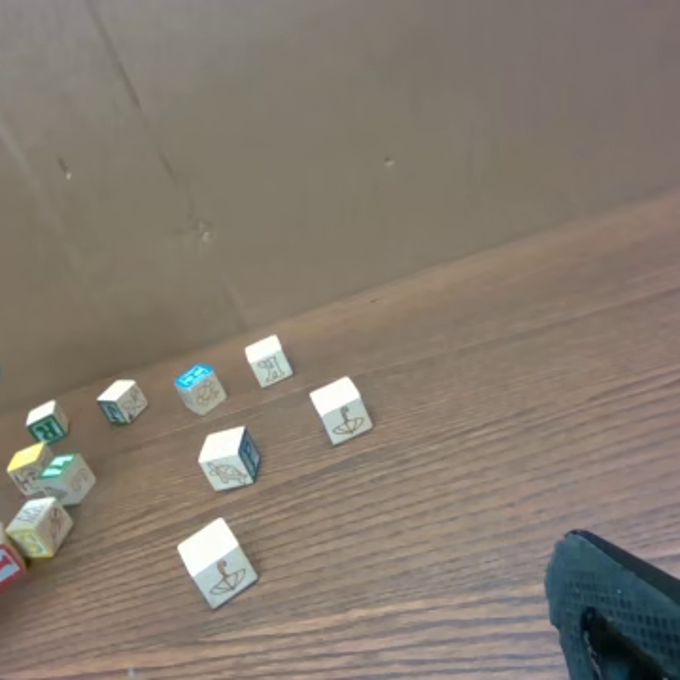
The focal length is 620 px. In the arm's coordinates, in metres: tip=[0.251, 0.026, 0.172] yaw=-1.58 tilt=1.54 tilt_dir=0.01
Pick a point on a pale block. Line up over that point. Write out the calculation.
Pale block: at (221, 573)
Where the gripper would land: below the picture
Gap right in the picture ≈ -0.095 m
Gap up in the picture ≈ 0.171 m
Picture right, in the arm's axes = (cos(yaw), sin(yaw)) = (cos(-1.58), sin(-1.58)) = (-0.009, -1.000)
Picture up, in the arm's axes = (-sin(yaw), cos(yaw)) = (1.000, -0.009)
Move = gap right × picture right + gap up × picture up = -0.095 × (-0.009, -1.000) + 0.171 × (1.000, -0.009) = (0.172, 0.093) m
Target = tip + move = (0.251, 0.026) + (0.172, 0.093) = (0.423, 0.119) m
Distance to move = √(0.172² + 0.093²) = 0.196 m
Lined up already (within 0.02 m)? 0.196 ≥ 0.02, so no
